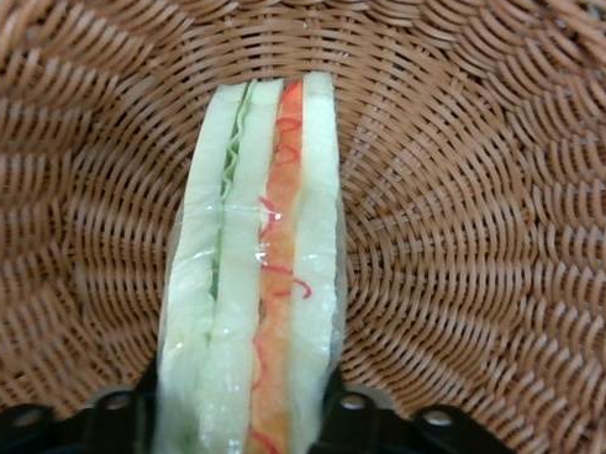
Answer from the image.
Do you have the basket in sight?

yes

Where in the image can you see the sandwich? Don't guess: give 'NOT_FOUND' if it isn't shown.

column 259, row 278

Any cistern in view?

no

